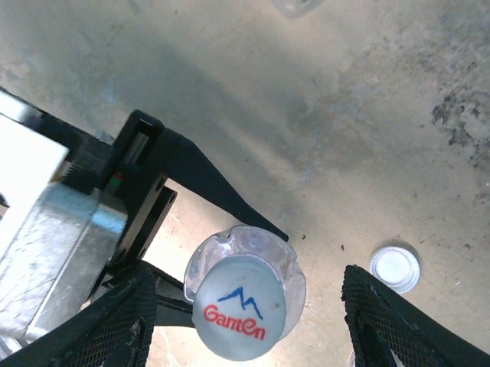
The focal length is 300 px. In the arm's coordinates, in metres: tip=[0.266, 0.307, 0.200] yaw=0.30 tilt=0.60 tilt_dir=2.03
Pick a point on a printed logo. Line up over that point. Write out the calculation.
Printed logo: at (246, 326)
Where the gripper would land: (251, 281)
Offset right in the picture: about -0.002 m
Offset up in the picture: about -0.014 m
Picture right, in the arm's axes = (cos(yaw), sin(yaw)) = (cos(0.30), sin(0.30)) = (0.955, 0.296)
Picture up, in the arm's axes = (-sin(yaw), cos(yaw)) = (-0.296, 0.955)
Move = offset right * picture right + offset up * picture up = -0.002 * (0.955, 0.296) + (-0.014) * (-0.296, 0.955) = (0.002, -0.014) m
Goal = tip + move = (0.266, 0.307) + (0.002, -0.014) = (0.268, 0.293) m
Distance to move = sqrt(0.002^2 + (-0.014)^2) = 0.014 m
Lined up to begin with (within 0.02 m)? 0.014 < 0.02, so yes
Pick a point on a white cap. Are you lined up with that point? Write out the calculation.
White cap: at (239, 311)
Where the gripper would land: (251, 281)
Offset right in the picture: about -0.004 m
Offset up in the picture: about -0.009 m
Picture right, in the arm's axes = (cos(yaw), sin(yaw)) = (cos(0.30), sin(0.30)) = (0.955, 0.296)
Picture up, in the arm's axes = (-sin(yaw), cos(yaw)) = (-0.296, 0.955)
Move = offset right * picture right + offset up * picture up = -0.004 * (0.955, 0.296) + (-0.009) * (-0.296, 0.955) = (-0.001, -0.010) m
Goal = tip + move = (0.266, 0.307) + (-0.001, -0.010) = (0.265, 0.297) m
Distance to move = sqrt((-0.001)^2 + (-0.010)^2) = 0.010 m
Lined up (within 0.02 m)? 0.010 < 0.02, so yes
